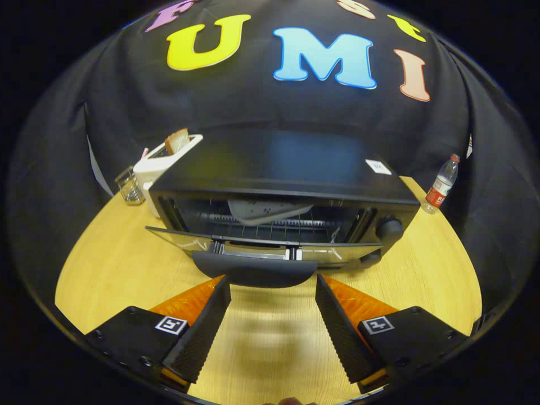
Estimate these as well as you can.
Could you figure out which of the surface at (225, 320) and the toaster oven located at (283, 197) is farther away?
The surface at (225, 320)
Estimate the distance that separates the surface at (320, 174) and the surface at (316, 323). I need it in meters.
~0.252 m
What distance is the surface at (379, 163) from the camera at, in meters?
~0.241 m
Which is more close to camera, the surface at (320, 174) or the surface at (370, 290)?
The surface at (320, 174)
From where this photo was taken, how far away is the surface at (322, 225), in meters?
~0.336 m
